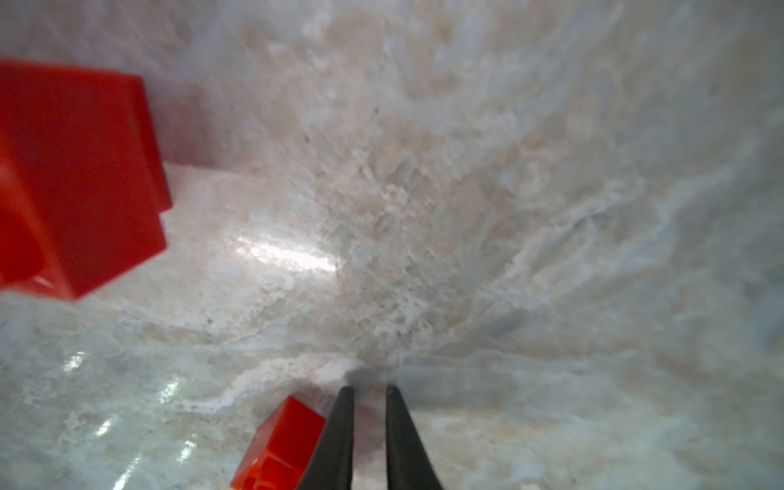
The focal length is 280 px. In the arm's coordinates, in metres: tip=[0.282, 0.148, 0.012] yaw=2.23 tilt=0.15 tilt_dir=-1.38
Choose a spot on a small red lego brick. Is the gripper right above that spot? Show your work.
Small red lego brick: pixel (284, 441)
Going straight down, the gripper lands at: (378, 396)
Offset right in the picture ≈ -0.030 m
Offset up in the picture ≈ -0.011 m
Picture right, in the arm's axes = (cos(yaw), sin(yaw)) = (cos(2.23), sin(2.23)) = (-0.612, 0.790)
Picture up, in the arm's axes = (-sin(yaw), cos(yaw)) = (-0.790, -0.612)
Move = offset right * picture right + offset up * picture up = -0.030 * (-0.612, 0.790) + (-0.011) * (-0.790, -0.612) = (0.027, -0.017) m
New position = tip + move = (0.282, 0.148) + (0.027, -0.017) = (0.309, 0.131) m
Distance to move = sqrt(0.027^2 + (-0.017)^2) = 0.032 m
Lined up (within 0.02 m)? 0.032 >= 0.02, so no
